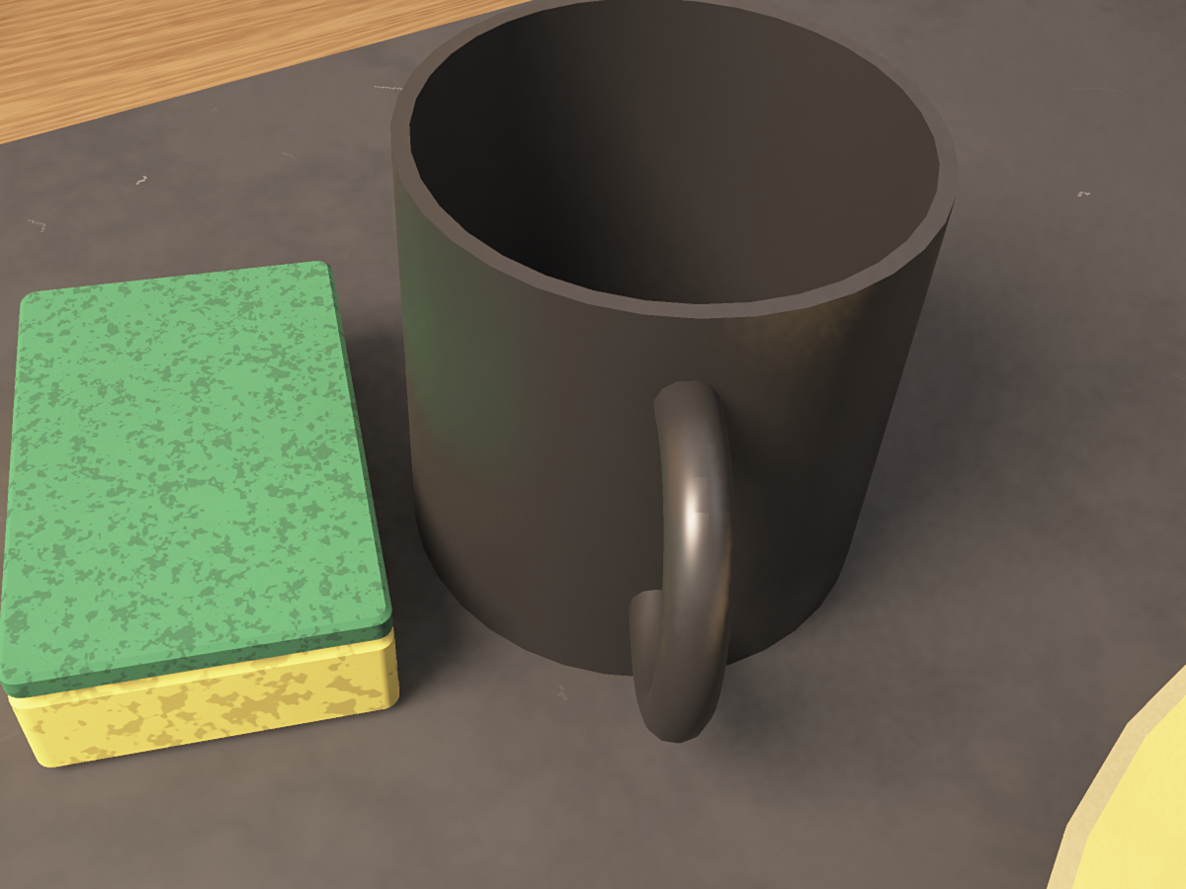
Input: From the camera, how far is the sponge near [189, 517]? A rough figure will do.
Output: Its depth is about 235 millimetres.
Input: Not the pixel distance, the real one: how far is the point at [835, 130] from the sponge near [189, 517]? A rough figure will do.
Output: Somewhere around 136 millimetres.
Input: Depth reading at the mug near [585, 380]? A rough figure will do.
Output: 198 millimetres from the camera.
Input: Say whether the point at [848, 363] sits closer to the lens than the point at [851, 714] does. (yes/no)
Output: yes
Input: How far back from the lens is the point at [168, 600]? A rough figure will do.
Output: Its depth is about 223 millimetres.
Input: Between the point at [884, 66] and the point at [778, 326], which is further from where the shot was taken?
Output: It would be the point at [884, 66].
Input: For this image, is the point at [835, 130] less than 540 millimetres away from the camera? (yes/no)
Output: yes
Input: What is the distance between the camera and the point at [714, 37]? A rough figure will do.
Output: About 251 millimetres from the camera.
